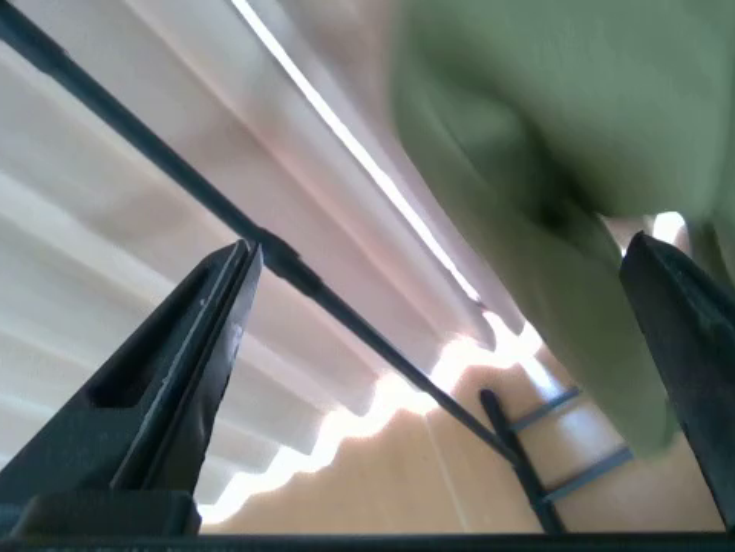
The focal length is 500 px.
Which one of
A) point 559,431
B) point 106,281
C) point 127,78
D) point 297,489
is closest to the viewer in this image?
point 127,78

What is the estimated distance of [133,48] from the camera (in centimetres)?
57.9

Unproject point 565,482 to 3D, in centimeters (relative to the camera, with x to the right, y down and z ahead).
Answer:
(39.7, 41.3, 96.5)

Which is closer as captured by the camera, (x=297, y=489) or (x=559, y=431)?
(x=559, y=431)

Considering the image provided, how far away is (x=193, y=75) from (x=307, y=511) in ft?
3.512

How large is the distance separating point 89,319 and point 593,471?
3.108ft

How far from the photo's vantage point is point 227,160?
0.691 m

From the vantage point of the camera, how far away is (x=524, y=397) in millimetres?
1103

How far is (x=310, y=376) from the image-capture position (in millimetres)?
1048

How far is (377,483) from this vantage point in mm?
1205

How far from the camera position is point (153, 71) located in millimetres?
599

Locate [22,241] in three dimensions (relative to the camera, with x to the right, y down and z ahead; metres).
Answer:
(-0.460, -0.046, 0.692)

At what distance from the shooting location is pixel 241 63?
2.018 ft

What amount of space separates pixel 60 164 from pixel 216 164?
18.2 cm

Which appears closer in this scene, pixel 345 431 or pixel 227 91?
pixel 227 91

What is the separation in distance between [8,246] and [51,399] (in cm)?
33.2

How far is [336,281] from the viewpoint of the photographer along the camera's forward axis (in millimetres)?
892

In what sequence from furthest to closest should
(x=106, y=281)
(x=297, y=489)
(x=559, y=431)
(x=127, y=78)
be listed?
(x=297, y=489), (x=559, y=431), (x=106, y=281), (x=127, y=78)

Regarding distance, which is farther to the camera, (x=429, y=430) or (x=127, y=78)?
(x=429, y=430)

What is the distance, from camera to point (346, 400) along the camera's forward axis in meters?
1.134

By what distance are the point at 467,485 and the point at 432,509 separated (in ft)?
0.322

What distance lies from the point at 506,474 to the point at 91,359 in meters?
0.829

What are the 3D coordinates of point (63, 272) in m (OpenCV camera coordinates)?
(-0.434, -0.006, 0.739)
